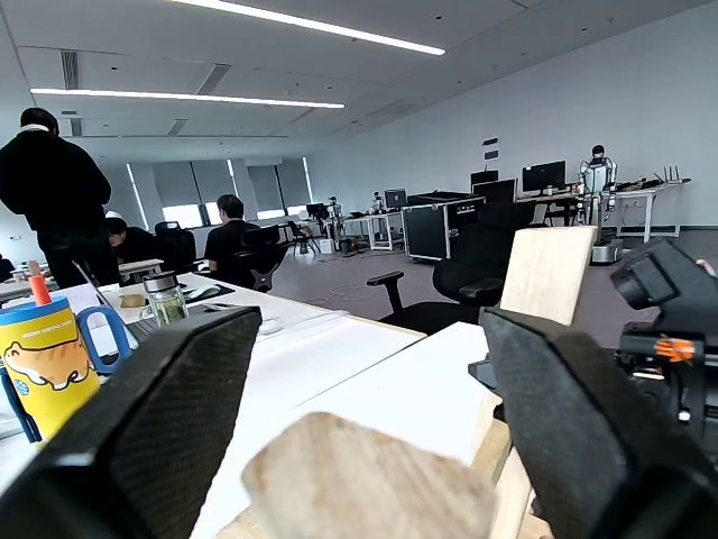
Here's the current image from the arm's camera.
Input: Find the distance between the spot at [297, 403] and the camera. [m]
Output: approx. 0.494 m
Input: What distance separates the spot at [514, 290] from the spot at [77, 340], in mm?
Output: approx. 527 mm
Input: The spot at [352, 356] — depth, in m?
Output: approx. 0.620 m
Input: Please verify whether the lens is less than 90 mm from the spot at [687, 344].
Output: nope
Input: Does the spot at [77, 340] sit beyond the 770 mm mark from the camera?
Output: nope
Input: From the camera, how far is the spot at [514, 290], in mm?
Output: approx. 213 mm
